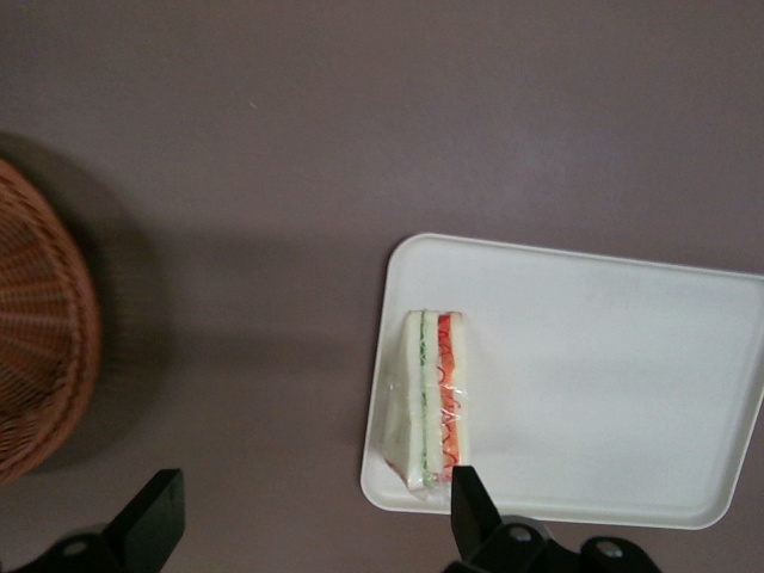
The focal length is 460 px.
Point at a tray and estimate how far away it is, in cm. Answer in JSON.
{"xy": [616, 370], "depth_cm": 43.9}
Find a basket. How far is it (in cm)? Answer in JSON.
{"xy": [49, 309], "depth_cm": 37.7}
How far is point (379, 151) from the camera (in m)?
0.388
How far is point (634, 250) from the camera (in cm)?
41.9
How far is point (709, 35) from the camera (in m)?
0.388
